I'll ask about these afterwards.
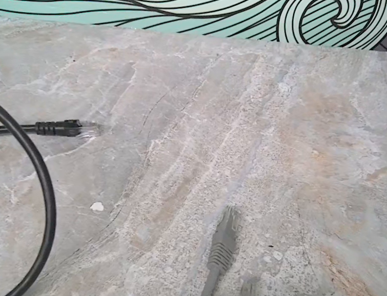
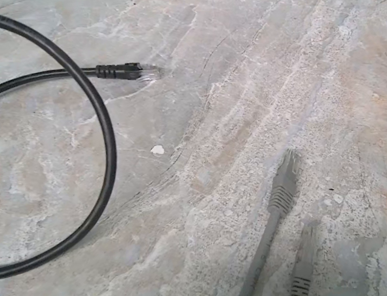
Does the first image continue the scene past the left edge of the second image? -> no
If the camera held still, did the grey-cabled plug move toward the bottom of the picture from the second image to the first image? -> yes
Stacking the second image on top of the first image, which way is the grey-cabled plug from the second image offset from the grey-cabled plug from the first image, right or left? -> right
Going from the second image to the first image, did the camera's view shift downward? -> no
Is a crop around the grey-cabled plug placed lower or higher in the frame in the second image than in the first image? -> higher
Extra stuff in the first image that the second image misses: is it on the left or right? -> right
